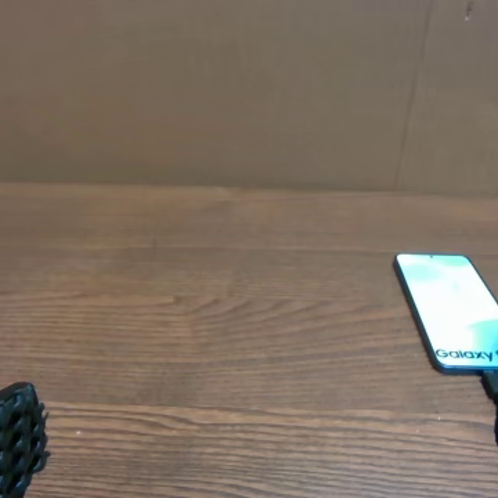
> How far is the phone at pixel (475, 345) beyond where the jaws currently end, along the gripper axis?
a: 12 centimeters
b: 21 centimeters
b
> How far laterally do the gripper fingers have to travel to be aligned with the phone at pixel (475, 345)?
a: 16 centimeters right
b: 16 centimeters left
a
